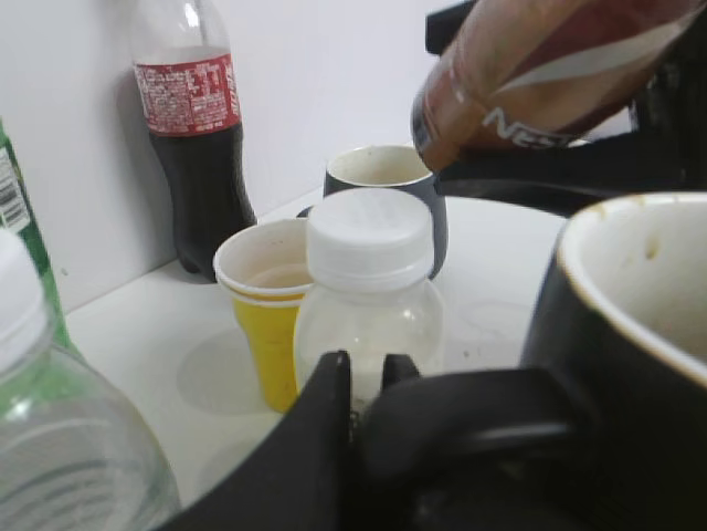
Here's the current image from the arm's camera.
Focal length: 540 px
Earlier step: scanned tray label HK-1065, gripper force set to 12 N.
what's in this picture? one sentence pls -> A wrist-camera view of a white table with several bottles, a yellow cup and dark mugs, with black gripper parts in the foreground.
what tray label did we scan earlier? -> The scanned tray label was HK-1065.
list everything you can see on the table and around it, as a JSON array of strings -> ["cola bottle with red label", "green bottle", "clear bottle with white cap", "clear bottle with white cap", "yellow and white cup", "dark mug", "dark mug", "brown Nescafe container", "black gripper", "white table"]
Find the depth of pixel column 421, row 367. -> ~16.5 cm
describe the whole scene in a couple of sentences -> A white table against a white wall holds a cola bottle, a green bottle, clear white-capped bottles, a yellow cup and dark mugs with white insides. A brown Nescafe container is tilted at the upper right, next to some black parts. Black gripper fingers show at the bottom, in front of one of the white-capped bottles.
